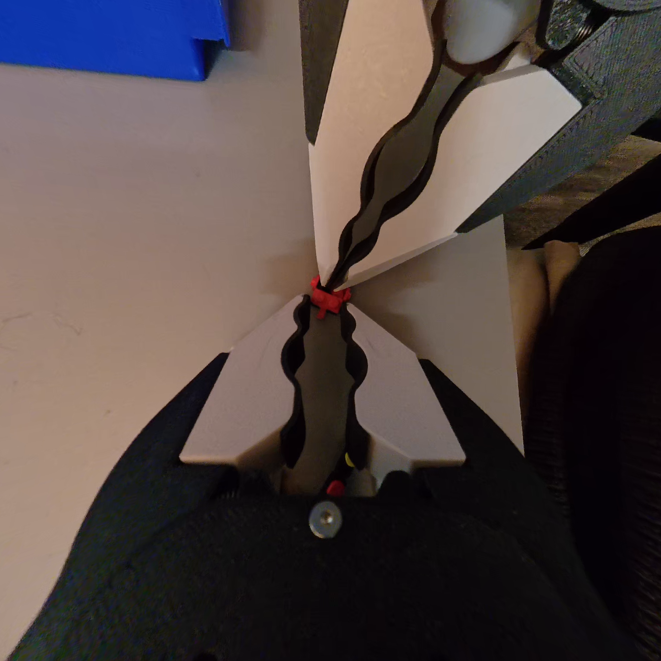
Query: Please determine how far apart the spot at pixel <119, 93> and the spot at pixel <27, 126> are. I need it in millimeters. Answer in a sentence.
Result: The spot at pixel <27, 126> lies at a distance from the spot at pixel <119, 93> of about 48 mm.
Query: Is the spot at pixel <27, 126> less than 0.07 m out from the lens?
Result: No
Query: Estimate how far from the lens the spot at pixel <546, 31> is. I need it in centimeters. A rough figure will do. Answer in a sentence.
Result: In this image, the depth of the spot at pixel <546, 31> is roughly 6 cm.
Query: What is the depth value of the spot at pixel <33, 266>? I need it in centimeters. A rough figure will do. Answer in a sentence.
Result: The z-distance from the camera to the spot at pixel <33, 266> is 14 cm.
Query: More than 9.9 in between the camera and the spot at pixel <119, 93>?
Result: No
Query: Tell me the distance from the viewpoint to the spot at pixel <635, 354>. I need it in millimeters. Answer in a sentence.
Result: The z-distance from the camera to the spot at pixel <635, 354> is 159 mm.
